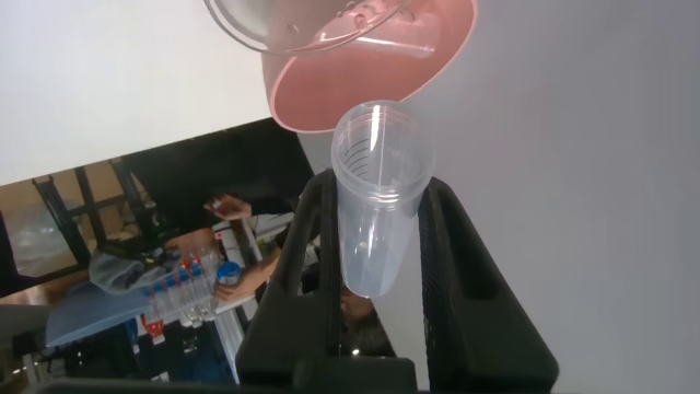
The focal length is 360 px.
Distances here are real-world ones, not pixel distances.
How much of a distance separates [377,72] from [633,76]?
7.13 inches

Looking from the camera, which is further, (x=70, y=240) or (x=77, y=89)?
(x=70, y=240)

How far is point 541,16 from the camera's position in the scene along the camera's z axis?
0.265m

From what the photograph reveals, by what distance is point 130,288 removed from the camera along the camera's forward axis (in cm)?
71.8

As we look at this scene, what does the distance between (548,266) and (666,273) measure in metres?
0.096

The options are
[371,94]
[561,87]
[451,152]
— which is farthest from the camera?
[451,152]

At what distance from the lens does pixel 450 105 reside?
1.255 feet

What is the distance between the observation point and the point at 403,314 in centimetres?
64.1

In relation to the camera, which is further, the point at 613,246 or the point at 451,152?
the point at 451,152

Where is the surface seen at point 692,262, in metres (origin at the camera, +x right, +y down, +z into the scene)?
(0.229, 0.041, 0.233)

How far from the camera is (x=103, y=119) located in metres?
0.280

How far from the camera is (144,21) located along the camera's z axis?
0.702 feet

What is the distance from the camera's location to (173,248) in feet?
2.451

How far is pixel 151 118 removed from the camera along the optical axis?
30.6 centimetres

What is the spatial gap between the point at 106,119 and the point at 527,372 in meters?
0.328

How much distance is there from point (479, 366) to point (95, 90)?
0.961 feet

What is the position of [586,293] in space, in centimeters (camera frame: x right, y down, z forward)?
(21.2, 8.2, 31.1)
